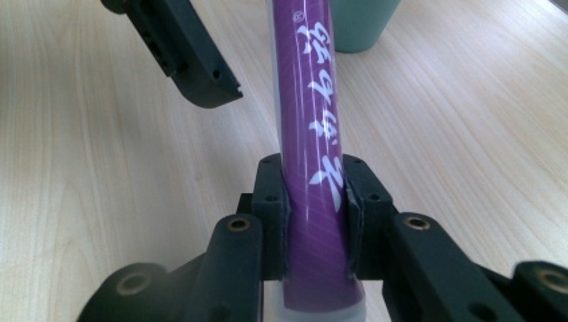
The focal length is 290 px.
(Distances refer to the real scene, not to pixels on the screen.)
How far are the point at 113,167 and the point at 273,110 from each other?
0.399ft

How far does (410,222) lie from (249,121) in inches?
6.68

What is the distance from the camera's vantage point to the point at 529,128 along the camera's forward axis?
24.9 centimetres

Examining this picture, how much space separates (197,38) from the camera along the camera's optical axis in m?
0.097

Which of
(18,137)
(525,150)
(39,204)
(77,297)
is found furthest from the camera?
(525,150)

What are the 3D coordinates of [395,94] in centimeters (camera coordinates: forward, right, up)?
(25.2, 9.8, 5.7)

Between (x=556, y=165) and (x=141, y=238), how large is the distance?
314mm

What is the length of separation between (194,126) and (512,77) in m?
0.298

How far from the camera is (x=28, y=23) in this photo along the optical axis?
253mm

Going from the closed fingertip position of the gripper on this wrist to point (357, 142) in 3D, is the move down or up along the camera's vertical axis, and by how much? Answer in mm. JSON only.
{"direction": "up", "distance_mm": 20}

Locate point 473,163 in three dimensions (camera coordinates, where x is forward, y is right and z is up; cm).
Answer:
(22.6, 14.8, -0.2)

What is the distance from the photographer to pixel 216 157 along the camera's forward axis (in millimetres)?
207

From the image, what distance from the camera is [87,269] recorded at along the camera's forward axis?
164mm

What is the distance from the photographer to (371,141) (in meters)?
0.226

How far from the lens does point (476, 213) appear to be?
0.673 feet

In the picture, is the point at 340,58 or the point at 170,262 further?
the point at 340,58

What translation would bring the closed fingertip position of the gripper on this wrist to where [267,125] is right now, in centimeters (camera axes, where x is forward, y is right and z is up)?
(11.2, -2.1, 3.4)

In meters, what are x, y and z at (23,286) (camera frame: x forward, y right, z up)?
(0.157, -0.141, -0.068)

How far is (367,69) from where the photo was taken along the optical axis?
0.264 meters

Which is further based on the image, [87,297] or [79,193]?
[79,193]

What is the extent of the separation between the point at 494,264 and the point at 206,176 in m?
0.199

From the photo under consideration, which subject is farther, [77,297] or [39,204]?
[39,204]

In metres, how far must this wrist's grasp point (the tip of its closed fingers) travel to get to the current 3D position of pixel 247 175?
0.097

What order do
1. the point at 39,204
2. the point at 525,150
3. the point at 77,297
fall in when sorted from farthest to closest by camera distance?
the point at 525,150
the point at 39,204
the point at 77,297

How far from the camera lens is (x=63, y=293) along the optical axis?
0.157 metres

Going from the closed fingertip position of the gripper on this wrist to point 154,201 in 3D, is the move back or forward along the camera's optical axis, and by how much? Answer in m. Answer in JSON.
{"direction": "forward", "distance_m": 0.075}

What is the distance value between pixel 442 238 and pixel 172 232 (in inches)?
6.21
